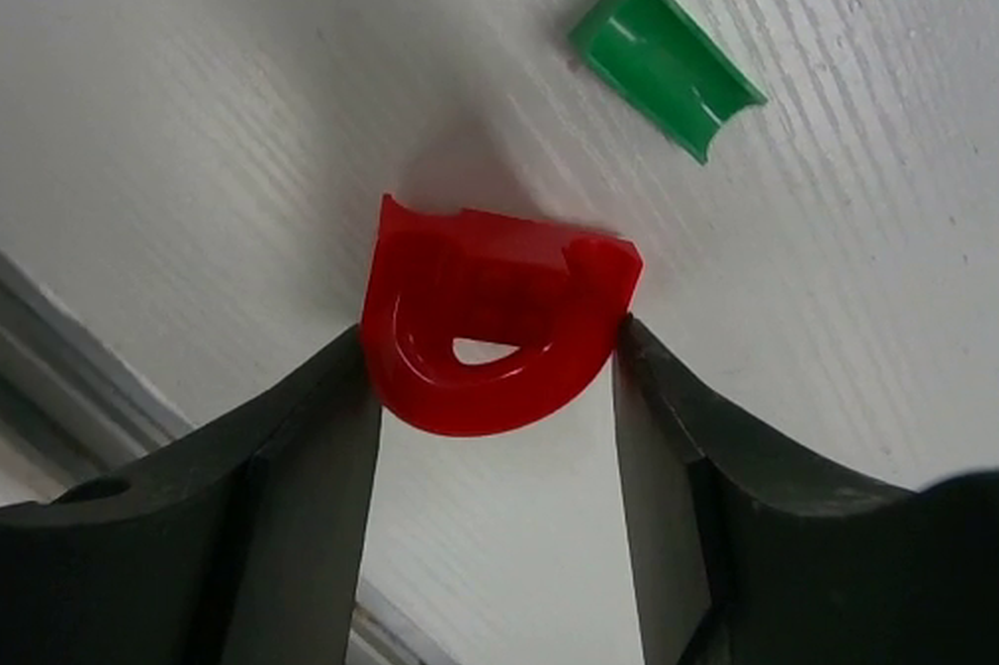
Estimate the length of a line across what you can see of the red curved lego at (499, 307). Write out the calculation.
Physical size ≈ 3.9 cm
Endpoints: (478, 434), (514, 218)
Size in the image = √((514 - 478)² + (434 - 218)²) = 219 px
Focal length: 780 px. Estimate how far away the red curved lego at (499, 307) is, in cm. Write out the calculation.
Depth = focal length × physical size / size in the image = 780 × 3.9 / 219 = 13.9 cm
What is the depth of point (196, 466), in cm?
8.1
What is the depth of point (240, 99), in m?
0.134
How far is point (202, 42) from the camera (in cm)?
13.0
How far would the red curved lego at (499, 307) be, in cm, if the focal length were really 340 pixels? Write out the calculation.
Depth = focal length × physical size / size in the image = 340 × 3.9 / 219 = 6.1 cm
